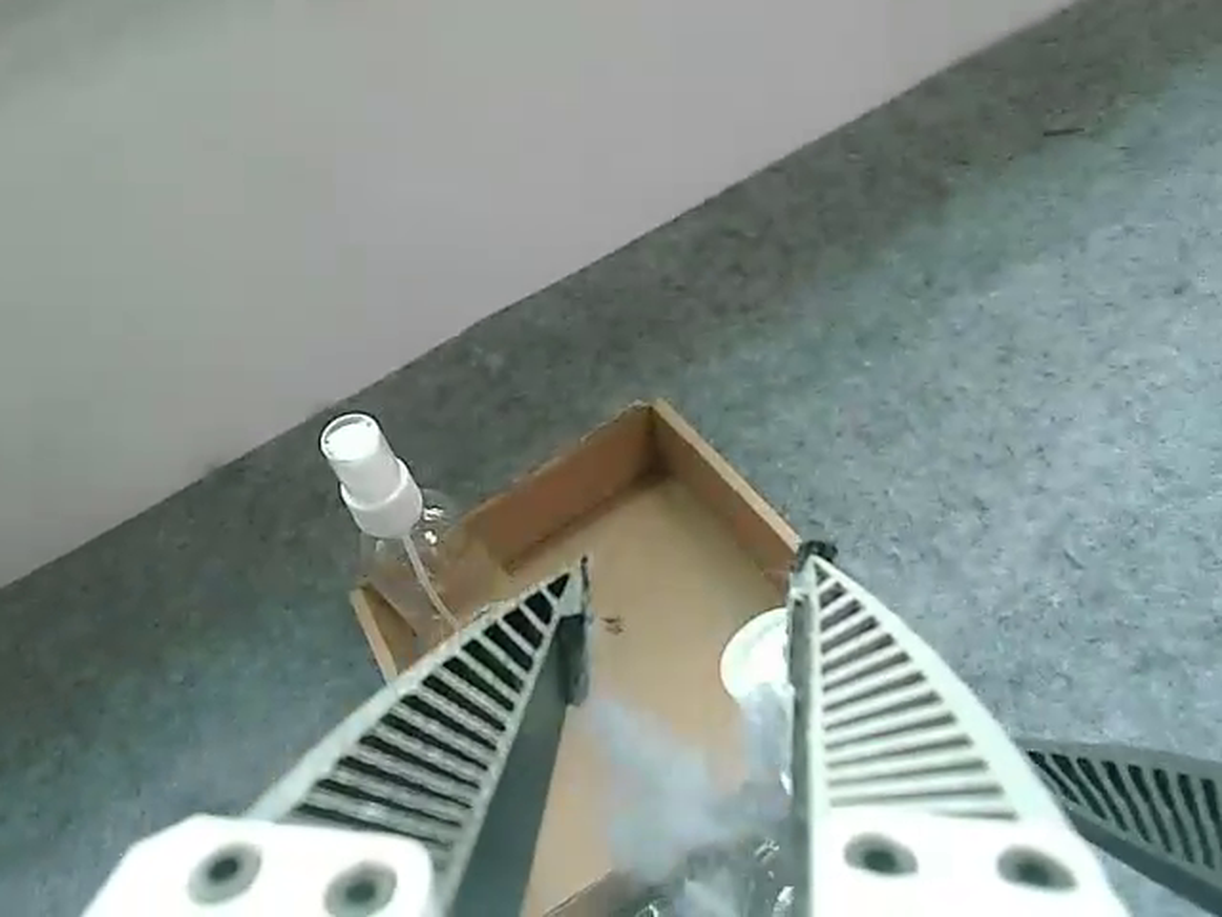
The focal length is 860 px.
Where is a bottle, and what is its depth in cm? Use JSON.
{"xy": [434, 574], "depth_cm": 30.6}
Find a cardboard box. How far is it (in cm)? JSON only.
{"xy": [690, 553], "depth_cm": 37.3}
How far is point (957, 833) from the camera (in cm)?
7.4
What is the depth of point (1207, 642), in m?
0.304
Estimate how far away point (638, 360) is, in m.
0.453
